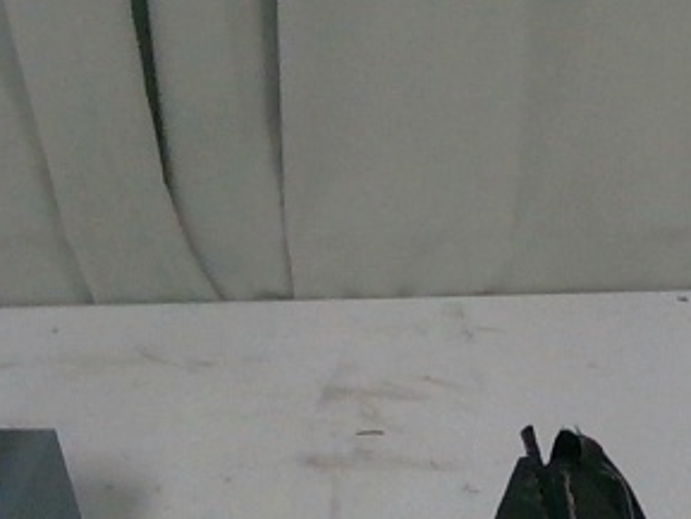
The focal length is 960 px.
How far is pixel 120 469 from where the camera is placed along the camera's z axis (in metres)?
0.507

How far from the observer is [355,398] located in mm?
546

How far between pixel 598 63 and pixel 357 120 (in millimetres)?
138

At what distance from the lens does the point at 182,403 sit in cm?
55.4

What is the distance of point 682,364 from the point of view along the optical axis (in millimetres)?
554

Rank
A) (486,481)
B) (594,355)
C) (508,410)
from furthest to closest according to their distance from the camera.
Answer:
1. (594,355)
2. (508,410)
3. (486,481)

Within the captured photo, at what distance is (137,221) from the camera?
0.587 metres

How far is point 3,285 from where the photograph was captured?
2.100 feet

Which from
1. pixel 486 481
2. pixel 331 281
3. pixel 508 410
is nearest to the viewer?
pixel 486 481

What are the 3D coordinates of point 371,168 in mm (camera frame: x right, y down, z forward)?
(16, -53, 561)

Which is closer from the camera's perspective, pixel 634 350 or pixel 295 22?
pixel 295 22

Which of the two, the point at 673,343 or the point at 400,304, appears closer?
the point at 673,343

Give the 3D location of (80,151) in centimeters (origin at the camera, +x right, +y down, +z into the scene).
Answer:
(-14.9, -6.1, 55.3)

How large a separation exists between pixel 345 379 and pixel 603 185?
0.634ft

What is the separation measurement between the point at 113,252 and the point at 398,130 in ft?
0.652

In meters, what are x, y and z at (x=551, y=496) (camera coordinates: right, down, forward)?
(0.019, 0.022, 0.088)

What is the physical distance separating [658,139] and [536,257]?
0.110 m

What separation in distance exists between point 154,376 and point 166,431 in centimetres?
5.4

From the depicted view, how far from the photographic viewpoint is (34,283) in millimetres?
638

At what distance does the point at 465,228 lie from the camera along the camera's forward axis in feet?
1.937

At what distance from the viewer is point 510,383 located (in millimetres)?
549

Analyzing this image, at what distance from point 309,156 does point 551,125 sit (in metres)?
0.140

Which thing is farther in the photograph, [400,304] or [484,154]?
[400,304]
